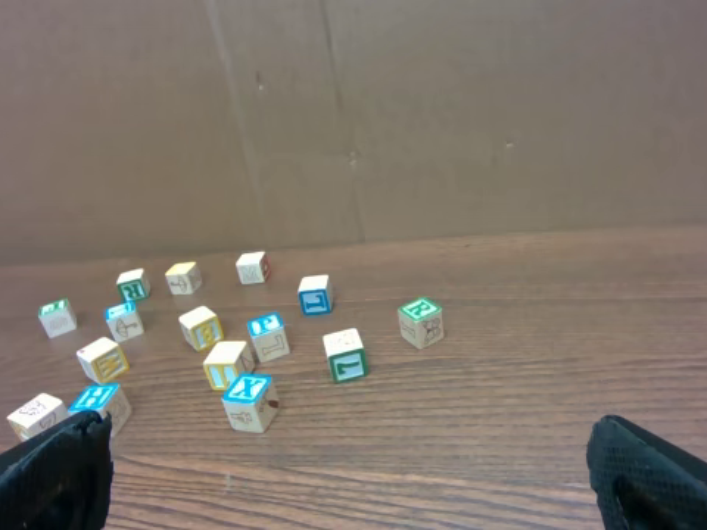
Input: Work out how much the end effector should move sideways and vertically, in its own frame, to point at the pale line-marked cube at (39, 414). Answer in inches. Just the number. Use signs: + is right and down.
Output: [-10, 8]
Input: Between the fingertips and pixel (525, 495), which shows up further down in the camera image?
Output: pixel (525, 495)
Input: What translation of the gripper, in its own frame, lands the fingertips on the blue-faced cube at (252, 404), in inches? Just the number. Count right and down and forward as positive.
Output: [-3, 7, 8]
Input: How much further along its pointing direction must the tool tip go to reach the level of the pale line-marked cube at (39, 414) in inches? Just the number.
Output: 9
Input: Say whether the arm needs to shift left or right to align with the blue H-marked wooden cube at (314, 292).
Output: left
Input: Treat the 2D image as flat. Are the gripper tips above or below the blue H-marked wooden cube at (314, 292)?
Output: below
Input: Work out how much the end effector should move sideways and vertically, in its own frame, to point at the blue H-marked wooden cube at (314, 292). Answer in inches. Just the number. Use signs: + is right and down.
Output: [-2, 6]
